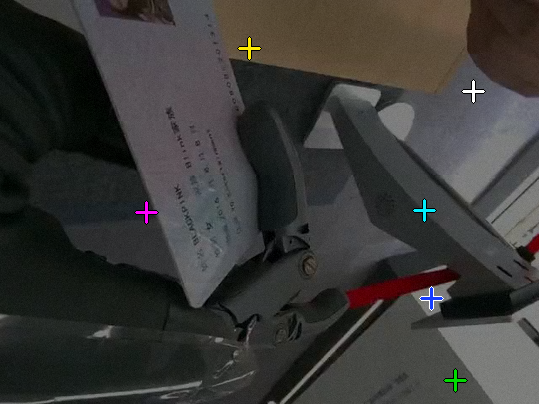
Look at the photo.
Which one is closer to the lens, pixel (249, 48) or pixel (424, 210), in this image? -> pixel (249, 48)
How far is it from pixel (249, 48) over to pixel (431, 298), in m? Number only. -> 3.21
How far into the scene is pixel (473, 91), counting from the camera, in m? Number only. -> 2.04
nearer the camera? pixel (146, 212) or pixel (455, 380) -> pixel (146, 212)
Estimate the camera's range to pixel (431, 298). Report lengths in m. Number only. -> 3.08
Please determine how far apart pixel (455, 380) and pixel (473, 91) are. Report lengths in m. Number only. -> 2.15
